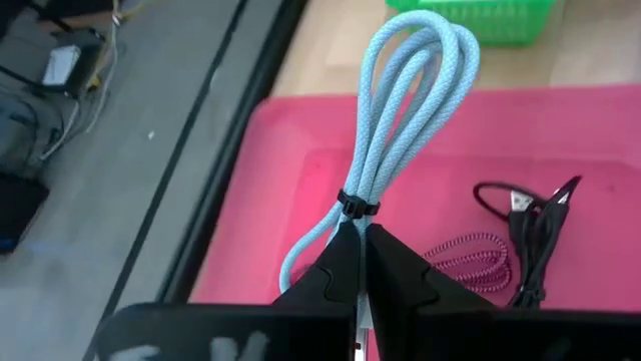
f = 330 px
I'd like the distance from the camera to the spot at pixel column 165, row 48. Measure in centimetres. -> It's 225.5 centimetres away.
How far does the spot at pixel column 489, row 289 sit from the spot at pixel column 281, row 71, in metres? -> roughly 0.281 metres
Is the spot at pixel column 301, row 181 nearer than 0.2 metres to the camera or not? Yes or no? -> no
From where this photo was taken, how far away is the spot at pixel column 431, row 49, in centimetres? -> Depth: 9.5 centimetres.
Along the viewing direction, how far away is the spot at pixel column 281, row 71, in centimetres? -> The depth is 35.0 centimetres.
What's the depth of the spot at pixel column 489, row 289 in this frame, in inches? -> 7.9 inches.
